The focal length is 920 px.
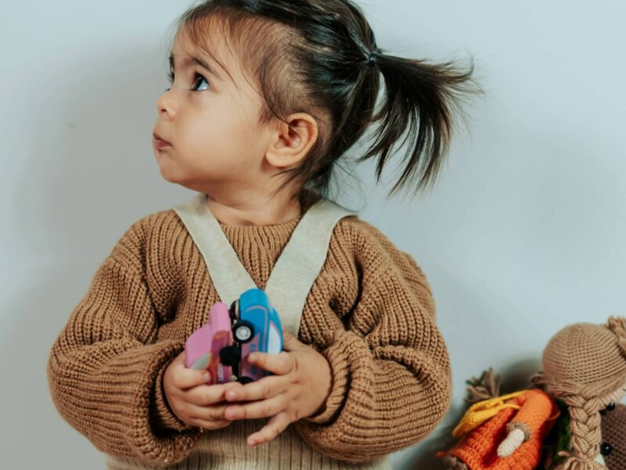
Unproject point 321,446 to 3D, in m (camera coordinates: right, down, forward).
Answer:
(0.01, 0.22, 0.95)

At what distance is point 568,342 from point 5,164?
2.49 feet

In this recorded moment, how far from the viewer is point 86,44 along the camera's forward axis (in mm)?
1224

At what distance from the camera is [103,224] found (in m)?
1.25

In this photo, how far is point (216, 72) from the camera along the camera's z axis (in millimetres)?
1011

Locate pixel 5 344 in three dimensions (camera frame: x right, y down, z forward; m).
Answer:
(-0.41, 0.15, 1.25)

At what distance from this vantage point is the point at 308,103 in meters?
1.04

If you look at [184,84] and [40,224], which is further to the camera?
[40,224]

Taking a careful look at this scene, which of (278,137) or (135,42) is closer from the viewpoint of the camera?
(278,137)

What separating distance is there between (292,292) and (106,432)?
24 centimetres

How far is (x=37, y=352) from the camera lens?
4.11ft

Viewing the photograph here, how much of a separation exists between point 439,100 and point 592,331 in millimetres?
348

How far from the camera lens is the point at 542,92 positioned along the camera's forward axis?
1.23 meters

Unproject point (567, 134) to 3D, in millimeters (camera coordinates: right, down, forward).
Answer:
(346, -136, 1238)

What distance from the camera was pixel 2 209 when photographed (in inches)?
48.3

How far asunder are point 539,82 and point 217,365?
25.3 inches

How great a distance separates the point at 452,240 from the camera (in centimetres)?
127

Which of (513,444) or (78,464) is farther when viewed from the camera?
(78,464)

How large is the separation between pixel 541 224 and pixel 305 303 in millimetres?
420

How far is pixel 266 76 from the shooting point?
1.02 m

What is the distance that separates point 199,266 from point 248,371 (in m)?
0.21
